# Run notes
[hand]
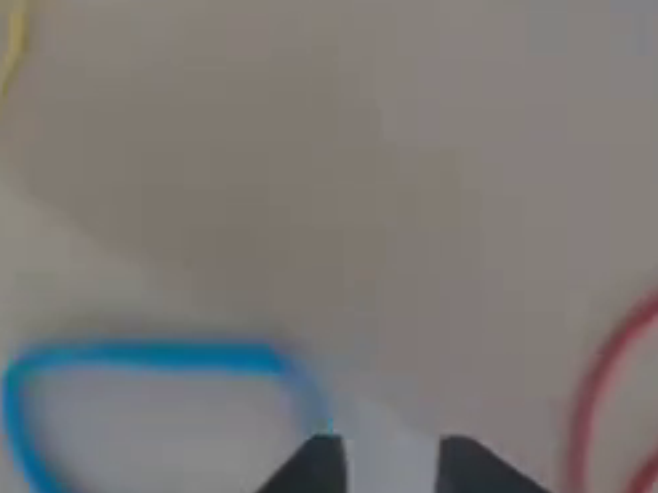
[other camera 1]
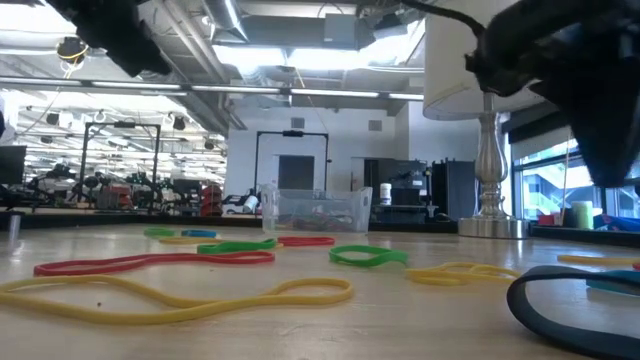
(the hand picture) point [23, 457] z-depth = 16.4cm.
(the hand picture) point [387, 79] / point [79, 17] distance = 5.2cm.
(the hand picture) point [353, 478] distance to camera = 16.9cm.
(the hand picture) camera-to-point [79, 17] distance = 14.4cm.
